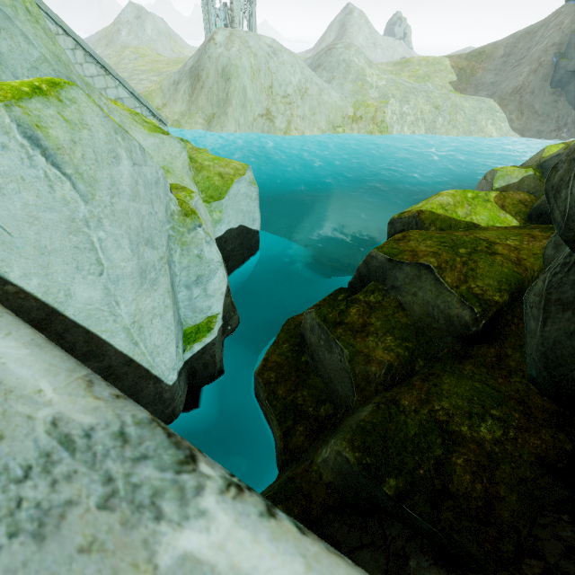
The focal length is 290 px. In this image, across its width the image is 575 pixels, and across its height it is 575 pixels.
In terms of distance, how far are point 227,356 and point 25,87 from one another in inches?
407

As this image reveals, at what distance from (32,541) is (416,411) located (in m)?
6.25

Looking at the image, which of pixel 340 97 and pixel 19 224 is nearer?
pixel 19 224

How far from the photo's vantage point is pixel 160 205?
6027 millimetres

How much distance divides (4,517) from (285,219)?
31169 millimetres

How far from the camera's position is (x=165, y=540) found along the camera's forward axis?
0.39 metres

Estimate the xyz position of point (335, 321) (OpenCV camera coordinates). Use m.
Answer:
(1.29, 0.91, 7.73)

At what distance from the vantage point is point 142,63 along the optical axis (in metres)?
52.0

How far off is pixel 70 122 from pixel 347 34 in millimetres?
90048

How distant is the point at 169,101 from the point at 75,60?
30.2m

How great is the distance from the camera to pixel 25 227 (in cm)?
383

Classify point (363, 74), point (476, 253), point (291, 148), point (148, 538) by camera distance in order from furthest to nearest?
1. point (363, 74)
2. point (291, 148)
3. point (476, 253)
4. point (148, 538)

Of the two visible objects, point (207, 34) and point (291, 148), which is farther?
point (207, 34)

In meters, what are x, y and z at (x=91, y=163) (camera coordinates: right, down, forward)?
(-2.85, -1.81, 4.18)

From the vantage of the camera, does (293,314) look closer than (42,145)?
No

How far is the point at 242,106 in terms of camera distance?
31.9 meters

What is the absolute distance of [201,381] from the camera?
825 centimetres

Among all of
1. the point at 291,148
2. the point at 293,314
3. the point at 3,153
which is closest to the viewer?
the point at 3,153

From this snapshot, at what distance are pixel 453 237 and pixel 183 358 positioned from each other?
27.1 feet

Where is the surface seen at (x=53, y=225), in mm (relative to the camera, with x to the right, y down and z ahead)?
(-3253, -855, 3996)

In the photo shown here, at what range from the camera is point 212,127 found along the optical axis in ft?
107

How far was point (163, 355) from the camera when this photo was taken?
625 centimetres

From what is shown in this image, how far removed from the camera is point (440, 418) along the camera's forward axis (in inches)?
212
